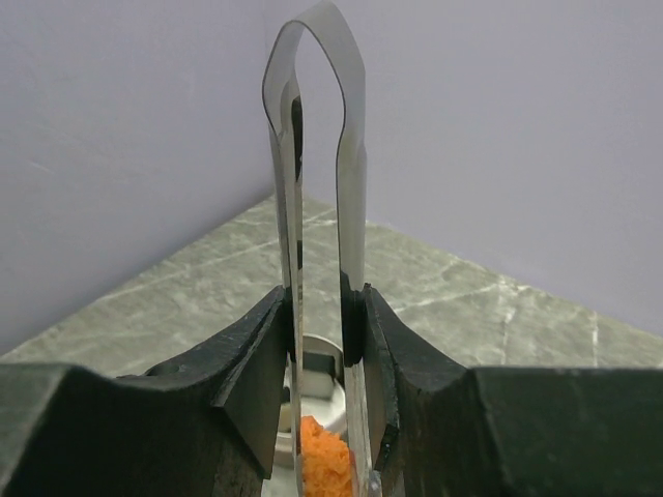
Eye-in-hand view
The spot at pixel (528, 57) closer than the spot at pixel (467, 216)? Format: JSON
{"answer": true}
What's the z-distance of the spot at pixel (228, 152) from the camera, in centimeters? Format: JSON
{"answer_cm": 66.3}
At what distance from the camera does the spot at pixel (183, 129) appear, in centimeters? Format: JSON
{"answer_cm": 57.8}
